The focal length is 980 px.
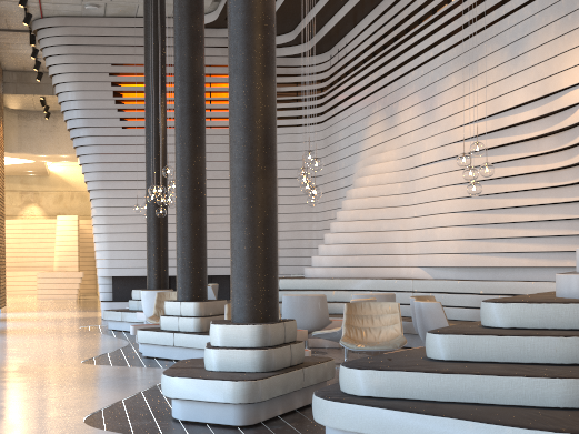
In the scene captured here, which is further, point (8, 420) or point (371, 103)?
point (371, 103)

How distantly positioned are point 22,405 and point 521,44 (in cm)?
639

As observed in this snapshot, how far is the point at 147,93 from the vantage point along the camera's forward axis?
17.3 meters

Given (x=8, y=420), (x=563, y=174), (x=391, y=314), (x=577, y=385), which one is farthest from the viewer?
(x=563, y=174)

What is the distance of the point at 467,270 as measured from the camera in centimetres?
1281

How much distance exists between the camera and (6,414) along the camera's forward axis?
773cm

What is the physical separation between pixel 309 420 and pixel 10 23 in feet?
51.5

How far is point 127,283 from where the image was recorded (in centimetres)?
2094

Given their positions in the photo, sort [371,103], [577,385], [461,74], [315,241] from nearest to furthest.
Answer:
[577,385] < [461,74] < [371,103] < [315,241]

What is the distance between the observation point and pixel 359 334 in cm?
973

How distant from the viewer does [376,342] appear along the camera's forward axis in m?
9.67

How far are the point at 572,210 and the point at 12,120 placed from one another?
2456cm

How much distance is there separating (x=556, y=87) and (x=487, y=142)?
1.95m

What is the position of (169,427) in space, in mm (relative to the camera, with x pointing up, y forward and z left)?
(-1517, 7013, 860)

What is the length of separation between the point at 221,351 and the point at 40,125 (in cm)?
2647

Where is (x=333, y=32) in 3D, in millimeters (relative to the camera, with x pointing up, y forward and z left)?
(3410, 18339, -834)

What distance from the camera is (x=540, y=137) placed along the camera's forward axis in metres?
10.8

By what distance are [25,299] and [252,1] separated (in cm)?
2708

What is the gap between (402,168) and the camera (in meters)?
14.6

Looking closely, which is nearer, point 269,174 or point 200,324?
point 269,174

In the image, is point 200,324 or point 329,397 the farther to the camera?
point 200,324

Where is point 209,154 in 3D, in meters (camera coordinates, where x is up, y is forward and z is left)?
(1.26, 20.25, 1.63)

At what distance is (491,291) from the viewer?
1218cm
